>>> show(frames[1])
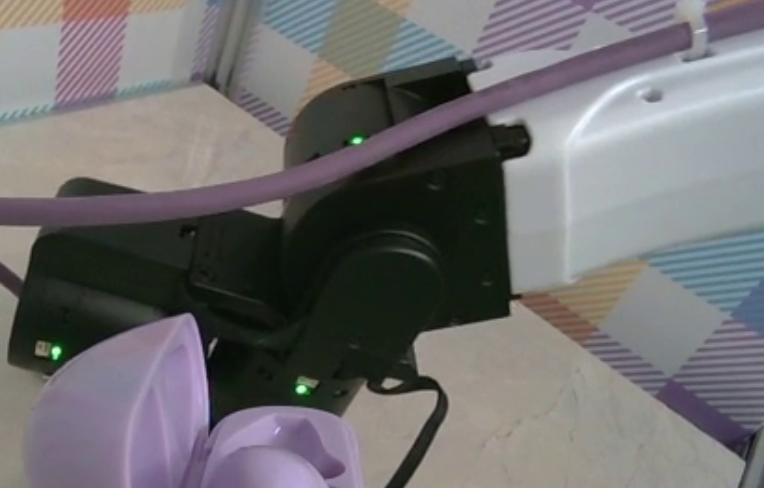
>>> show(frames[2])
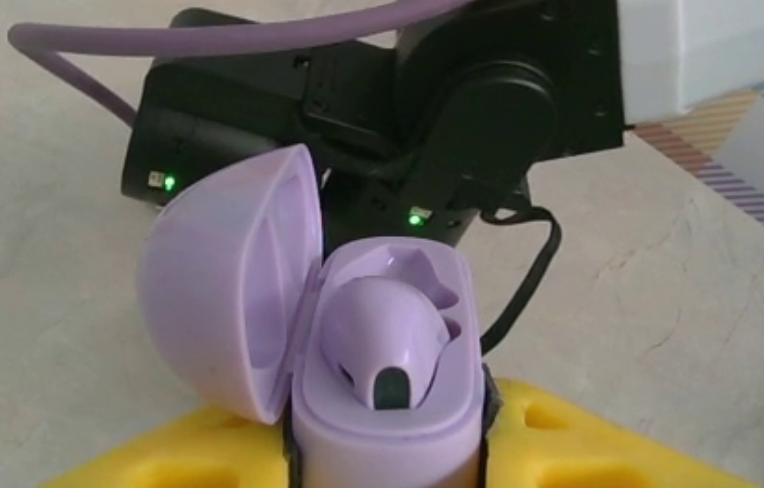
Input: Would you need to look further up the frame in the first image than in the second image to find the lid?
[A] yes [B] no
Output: B
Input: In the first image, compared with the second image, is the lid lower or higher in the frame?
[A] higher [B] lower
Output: B
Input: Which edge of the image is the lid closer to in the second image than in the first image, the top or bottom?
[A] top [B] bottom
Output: A
